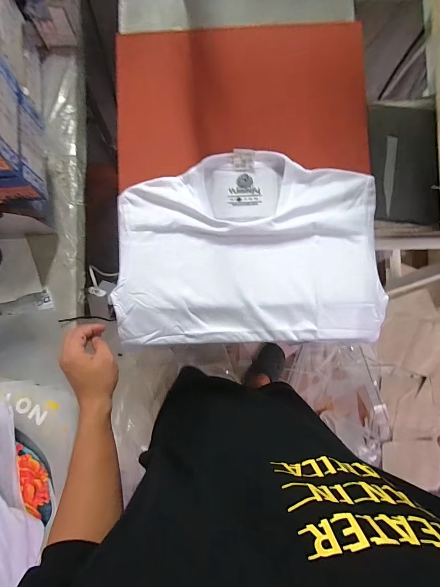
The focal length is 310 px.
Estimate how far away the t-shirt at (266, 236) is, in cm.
48.2
